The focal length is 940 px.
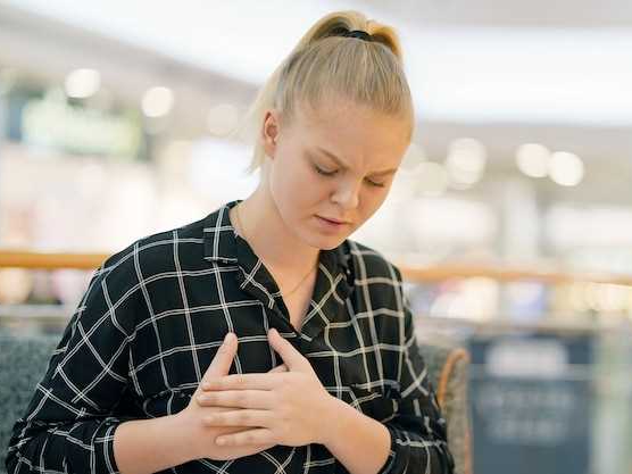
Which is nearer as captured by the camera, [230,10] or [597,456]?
[597,456]

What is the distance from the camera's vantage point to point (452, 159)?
13215 mm

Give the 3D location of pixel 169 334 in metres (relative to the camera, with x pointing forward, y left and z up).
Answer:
(1.27, 0.20, -0.13)

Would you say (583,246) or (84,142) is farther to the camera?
(583,246)

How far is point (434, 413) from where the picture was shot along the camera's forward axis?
1419mm

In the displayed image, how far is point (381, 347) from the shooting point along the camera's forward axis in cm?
141

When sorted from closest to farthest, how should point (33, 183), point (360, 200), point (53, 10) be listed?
1. point (360, 200)
2. point (53, 10)
3. point (33, 183)

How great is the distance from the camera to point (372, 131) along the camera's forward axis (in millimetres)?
1193

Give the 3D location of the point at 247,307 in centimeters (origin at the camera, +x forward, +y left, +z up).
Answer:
(130, 9, -10)

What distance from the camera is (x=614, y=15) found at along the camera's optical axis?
9037 mm

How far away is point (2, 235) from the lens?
855cm

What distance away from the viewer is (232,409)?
118 cm

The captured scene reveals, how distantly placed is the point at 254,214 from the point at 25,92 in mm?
7873

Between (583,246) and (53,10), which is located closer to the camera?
(53,10)

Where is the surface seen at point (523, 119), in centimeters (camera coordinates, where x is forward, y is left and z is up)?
(1114, -247, 139)

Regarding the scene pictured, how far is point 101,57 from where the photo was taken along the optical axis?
8325 millimetres

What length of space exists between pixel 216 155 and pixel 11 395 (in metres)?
10.2

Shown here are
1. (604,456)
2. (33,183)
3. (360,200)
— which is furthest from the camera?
(33,183)

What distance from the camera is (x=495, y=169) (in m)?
13.5

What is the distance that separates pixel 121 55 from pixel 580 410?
5577 mm

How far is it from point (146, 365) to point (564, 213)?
1305 cm

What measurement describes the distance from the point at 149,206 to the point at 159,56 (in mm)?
2677

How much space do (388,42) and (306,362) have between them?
19.4 inches
